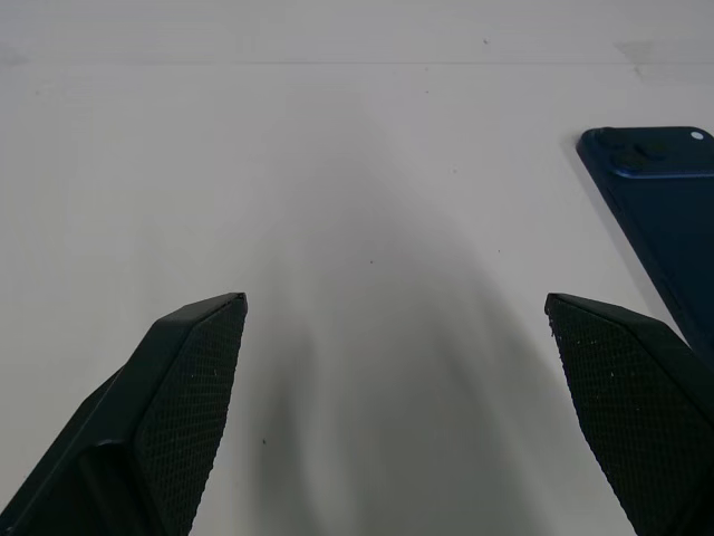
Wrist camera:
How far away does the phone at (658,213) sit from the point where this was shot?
19.3 centimeters
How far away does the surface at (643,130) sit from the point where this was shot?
22.8 centimeters
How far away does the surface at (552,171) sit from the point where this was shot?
21.3 centimeters
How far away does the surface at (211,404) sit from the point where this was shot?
7.8 centimeters
